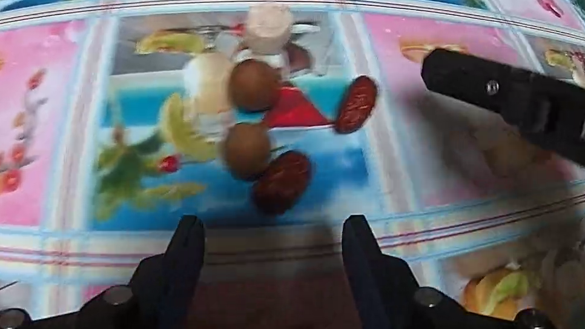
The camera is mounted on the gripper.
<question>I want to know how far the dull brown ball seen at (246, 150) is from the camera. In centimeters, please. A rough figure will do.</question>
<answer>Around 14 cm.</answer>
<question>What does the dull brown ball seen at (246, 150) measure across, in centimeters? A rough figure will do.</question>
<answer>About 2 cm, judging by the image.</answer>
